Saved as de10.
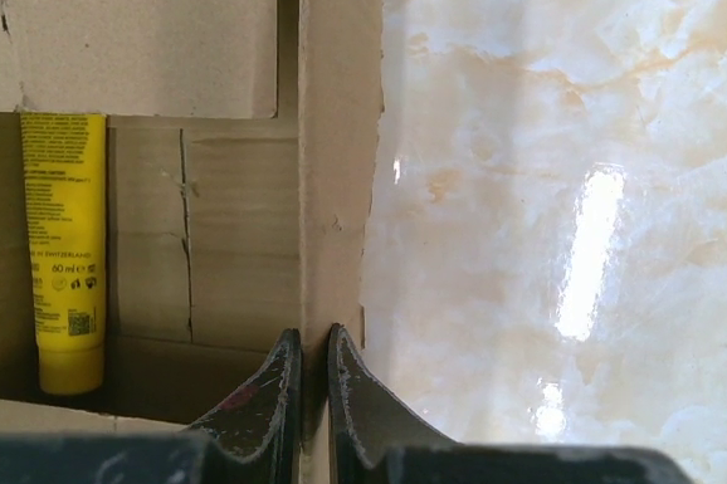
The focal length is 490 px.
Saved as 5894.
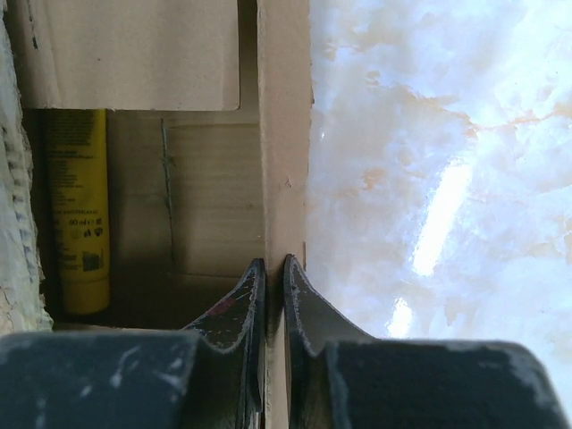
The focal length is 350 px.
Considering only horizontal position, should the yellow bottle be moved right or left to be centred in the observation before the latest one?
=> Right.
